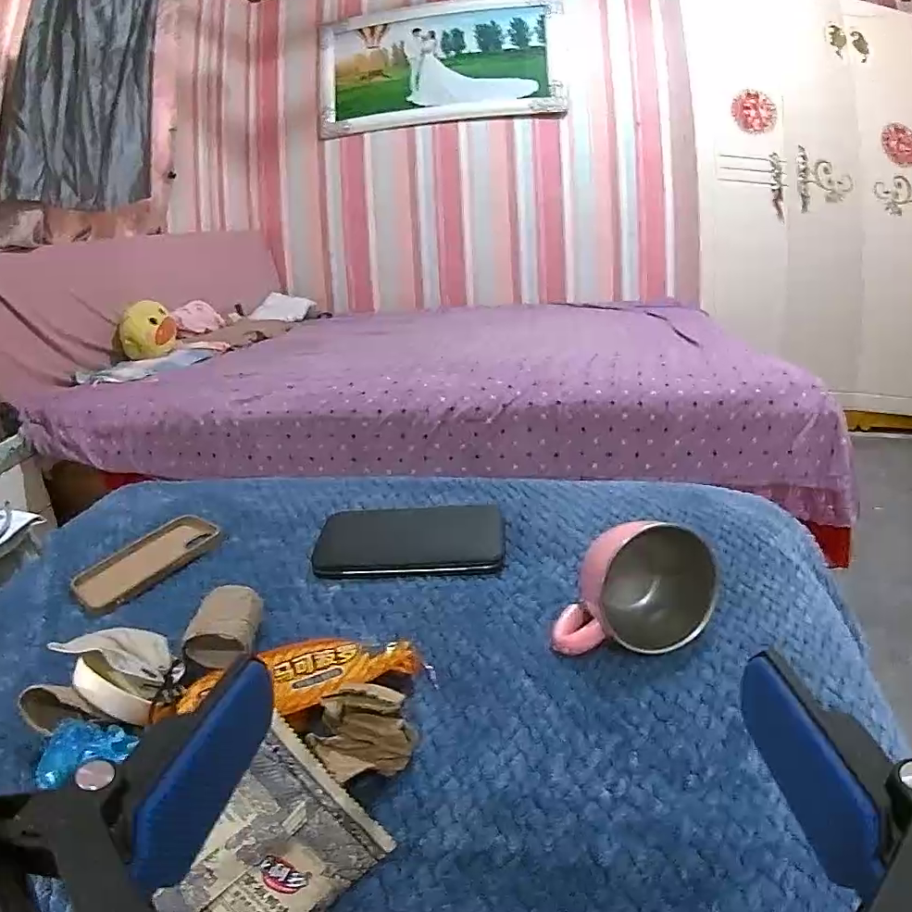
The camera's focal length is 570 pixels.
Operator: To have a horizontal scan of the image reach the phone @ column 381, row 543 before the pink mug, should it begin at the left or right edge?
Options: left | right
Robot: left
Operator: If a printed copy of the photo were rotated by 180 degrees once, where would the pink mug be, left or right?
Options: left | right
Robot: left
